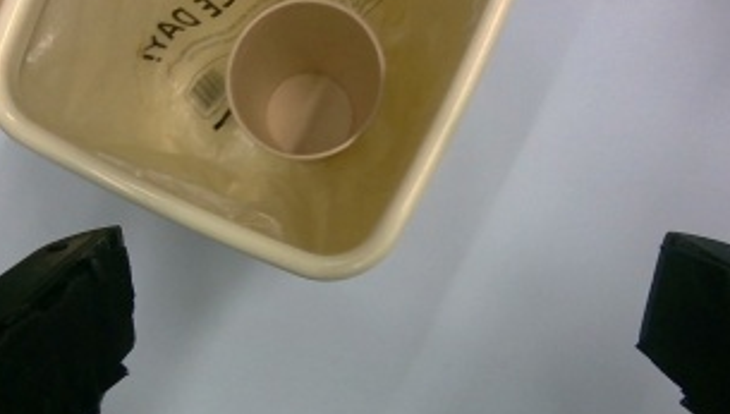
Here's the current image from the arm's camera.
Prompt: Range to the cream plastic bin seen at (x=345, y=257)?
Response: 178 mm, roughly.

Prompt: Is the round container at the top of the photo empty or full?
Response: The round container appears to be empty.

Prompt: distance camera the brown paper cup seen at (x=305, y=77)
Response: 320 mm.

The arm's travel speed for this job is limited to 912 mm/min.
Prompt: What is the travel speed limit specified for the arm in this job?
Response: The arm's travel speed limit is 912 mm/min.

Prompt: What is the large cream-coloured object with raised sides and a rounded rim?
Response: A plastic bin

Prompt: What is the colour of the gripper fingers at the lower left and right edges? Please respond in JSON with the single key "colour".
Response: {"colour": "black"}

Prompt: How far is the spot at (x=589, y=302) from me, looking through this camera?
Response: Roughly 334 mm from the viewpoint.

